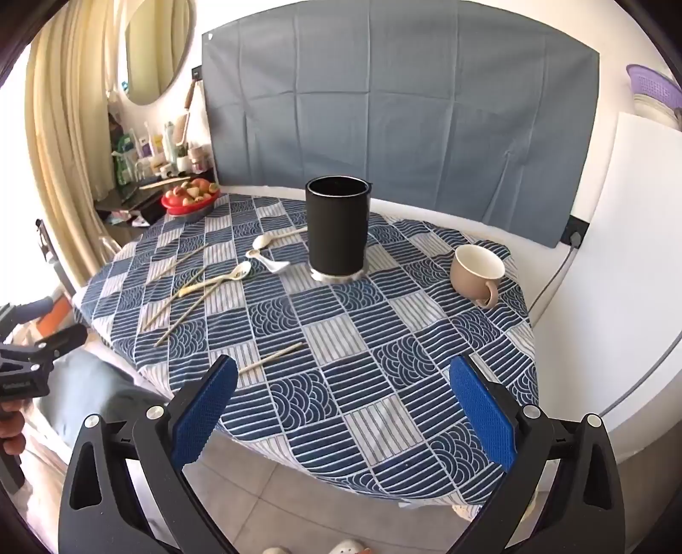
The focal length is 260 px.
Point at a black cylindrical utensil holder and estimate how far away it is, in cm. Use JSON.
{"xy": [337, 200], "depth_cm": 36.9}
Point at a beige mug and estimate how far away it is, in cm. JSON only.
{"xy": [481, 262], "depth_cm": 44.1}
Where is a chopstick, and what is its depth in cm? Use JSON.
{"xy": [200, 272], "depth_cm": 48.3}
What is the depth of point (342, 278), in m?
0.47
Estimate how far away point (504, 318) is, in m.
0.39
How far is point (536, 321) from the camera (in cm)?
73.2
